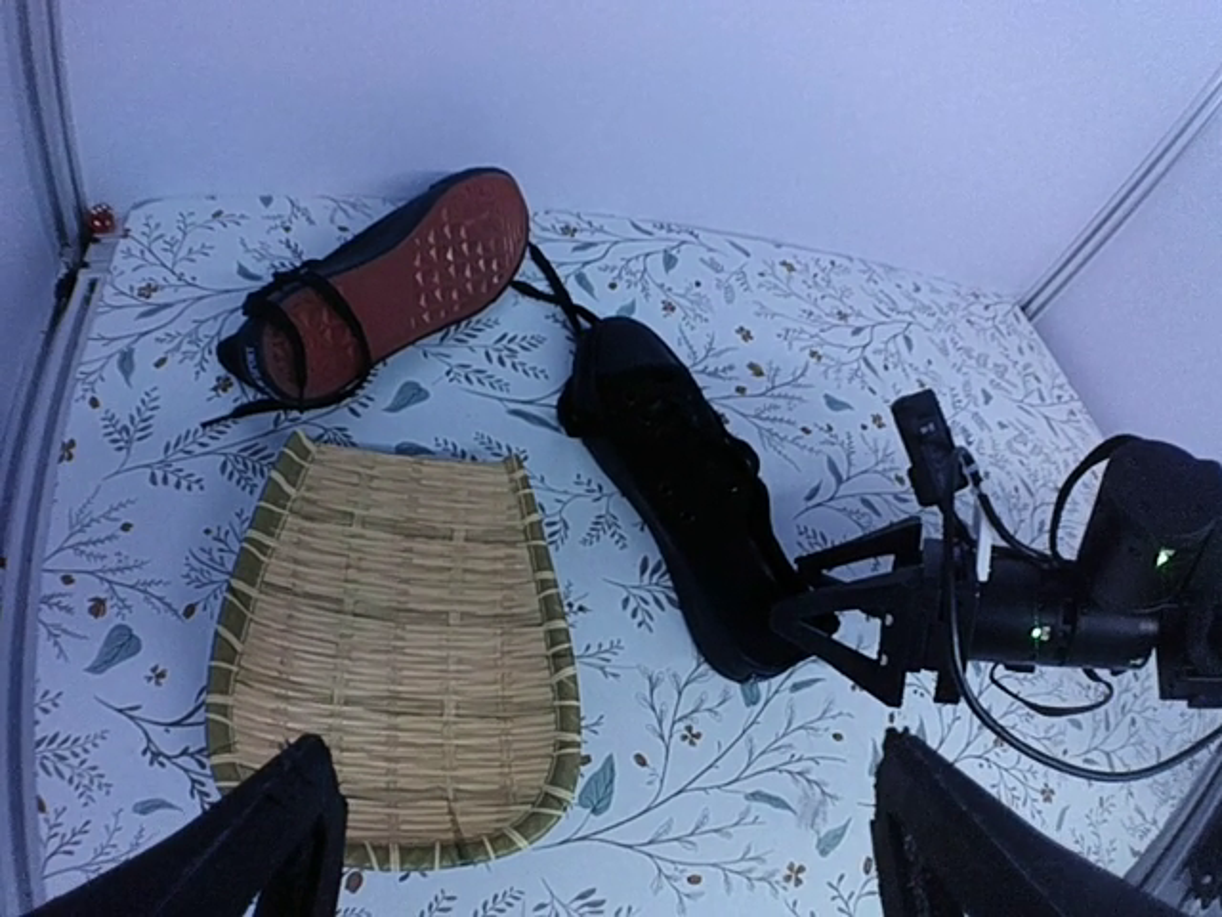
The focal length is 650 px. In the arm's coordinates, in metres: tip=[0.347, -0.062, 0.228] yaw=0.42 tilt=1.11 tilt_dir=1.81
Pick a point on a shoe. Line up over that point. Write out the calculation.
Shoe: pixel (413, 276)
Going straight down, the gripper lands at: (453, 827)
Error right in the image ≈ -0.065 m
Error up in the image ≈ 0.300 m
Image right, in the arm's axes = (cos(yaw), sin(yaw)) = (cos(0.42), sin(0.42)) = (0.913, 0.408)
Image up, in the arm's axes = (-sin(yaw), cos(yaw)) = (-0.408, 0.913)
Move = error right · image right + error up · image up = -0.065 · (0.913, 0.408) + 0.300 · (-0.408, 0.913) = (-0.182, 0.247) m
New position = tip + move = (0.347, -0.062) + (-0.182, 0.247) = (0.165, 0.185) m
Distance to move = √((-0.182)² + 0.247²) = 0.307 m
Lined up already (within 0.02 m)? 0.307 ≥ 0.02, so no
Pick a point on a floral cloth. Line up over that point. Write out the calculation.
Floral cloth: pixel (722, 793)
Going straight down, the gripper lands at: (453, 827)
Error right in the image ≈ 0.145 m
Error up in the image ≈ 0.023 m
Image right, in the arm's axes = (cos(yaw), sin(yaw)) = (cos(0.42), sin(0.42)) = (0.913, 0.408)
Image up, in the arm's axes = (-sin(yaw), cos(yaw)) = (-0.408, 0.913)
Move = error right · image right + error up · image up = 0.145 · (0.913, 0.408) + 0.023 · (-0.408, 0.913) = (0.123, 0.080) m
New position = tip + move = (0.347, -0.062) + (0.123, 0.080) = (0.470, 0.018) m
Distance to move = √(0.123² + 0.080²) = 0.147 m
Lined up already (within 0.02 m)? 0.147 ≥ 0.02, so no
